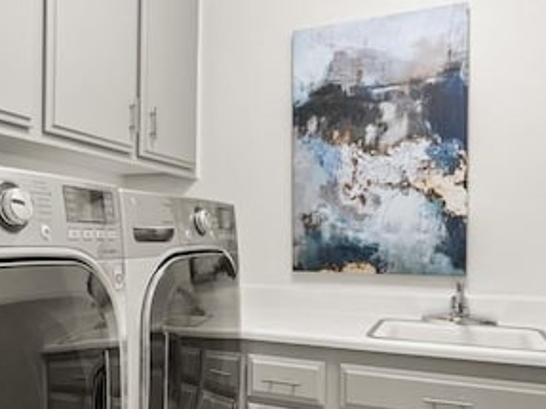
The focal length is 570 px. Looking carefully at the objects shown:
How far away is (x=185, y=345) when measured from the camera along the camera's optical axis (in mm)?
1397

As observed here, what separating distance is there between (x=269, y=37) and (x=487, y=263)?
1271 millimetres

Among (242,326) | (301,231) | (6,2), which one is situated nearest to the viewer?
(6,2)

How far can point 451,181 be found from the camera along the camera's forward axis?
2.26 m

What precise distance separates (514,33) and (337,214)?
90 cm

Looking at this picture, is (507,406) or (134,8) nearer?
(507,406)

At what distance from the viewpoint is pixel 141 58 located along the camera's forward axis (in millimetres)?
2098

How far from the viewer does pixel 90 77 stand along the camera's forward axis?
178 cm

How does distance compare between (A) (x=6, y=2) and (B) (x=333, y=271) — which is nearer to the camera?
(A) (x=6, y=2)

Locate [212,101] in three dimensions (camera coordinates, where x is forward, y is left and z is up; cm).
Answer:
(259, 29, 46)

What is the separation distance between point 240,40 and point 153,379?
175 cm

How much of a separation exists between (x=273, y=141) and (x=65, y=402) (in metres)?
1.69

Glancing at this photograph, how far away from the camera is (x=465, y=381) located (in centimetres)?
172

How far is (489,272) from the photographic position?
2.24 metres

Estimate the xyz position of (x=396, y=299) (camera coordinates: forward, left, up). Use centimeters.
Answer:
(229, -46, -37)

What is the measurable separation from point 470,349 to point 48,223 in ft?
4.19

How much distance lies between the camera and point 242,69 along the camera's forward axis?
101 inches

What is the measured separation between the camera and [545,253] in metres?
2.19

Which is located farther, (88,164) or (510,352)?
(88,164)

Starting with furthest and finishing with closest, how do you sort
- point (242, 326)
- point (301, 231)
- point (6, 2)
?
point (301, 231) > point (242, 326) > point (6, 2)

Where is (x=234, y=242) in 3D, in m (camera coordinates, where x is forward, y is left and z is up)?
(1.77, 0.12, -0.12)

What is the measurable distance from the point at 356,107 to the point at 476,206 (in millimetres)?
583

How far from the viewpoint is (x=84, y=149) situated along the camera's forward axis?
177 centimetres
